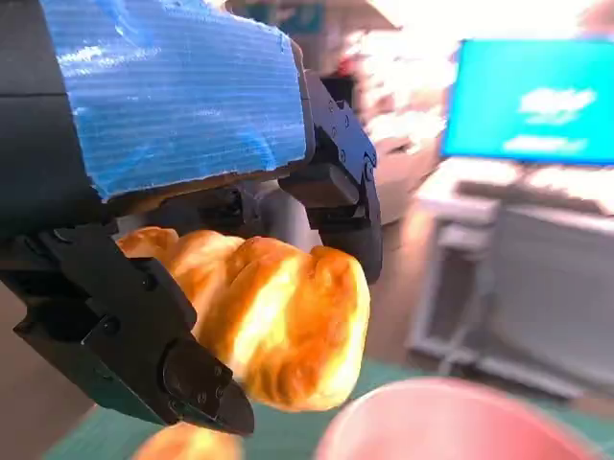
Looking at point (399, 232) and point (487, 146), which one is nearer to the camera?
point (487, 146)

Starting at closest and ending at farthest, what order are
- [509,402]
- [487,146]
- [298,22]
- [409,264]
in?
[509,402] < [487,146] < [409,264] < [298,22]

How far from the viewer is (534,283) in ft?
2.920

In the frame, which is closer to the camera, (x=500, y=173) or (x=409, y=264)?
(x=500, y=173)

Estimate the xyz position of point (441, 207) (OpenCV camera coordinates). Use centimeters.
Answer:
(38.3, -7.0, 105.8)

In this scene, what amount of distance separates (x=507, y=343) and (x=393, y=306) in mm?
888

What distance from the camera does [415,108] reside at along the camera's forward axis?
9.138 feet

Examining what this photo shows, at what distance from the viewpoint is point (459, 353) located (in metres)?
1.465

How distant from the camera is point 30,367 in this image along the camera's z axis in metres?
1.358

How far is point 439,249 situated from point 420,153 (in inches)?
67.48

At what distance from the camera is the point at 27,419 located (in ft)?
3.856

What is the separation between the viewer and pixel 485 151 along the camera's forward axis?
3.541 ft

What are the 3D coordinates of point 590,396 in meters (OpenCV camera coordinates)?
(1.034, 0.596, 1.354)

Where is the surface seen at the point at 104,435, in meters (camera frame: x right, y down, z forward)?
(-0.183, 0.185, 0.338)

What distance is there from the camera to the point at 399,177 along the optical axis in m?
2.738

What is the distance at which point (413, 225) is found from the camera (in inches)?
120.46

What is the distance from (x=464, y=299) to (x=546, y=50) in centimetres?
84.5

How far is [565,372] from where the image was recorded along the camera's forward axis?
3.054 feet

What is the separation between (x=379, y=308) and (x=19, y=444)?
1.442m

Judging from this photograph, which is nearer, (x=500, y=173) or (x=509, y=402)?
(x=509, y=402)

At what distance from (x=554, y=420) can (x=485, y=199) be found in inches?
28.87

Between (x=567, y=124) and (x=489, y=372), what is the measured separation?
93.8 centimetres

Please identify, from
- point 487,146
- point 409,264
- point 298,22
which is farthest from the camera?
point 298,22
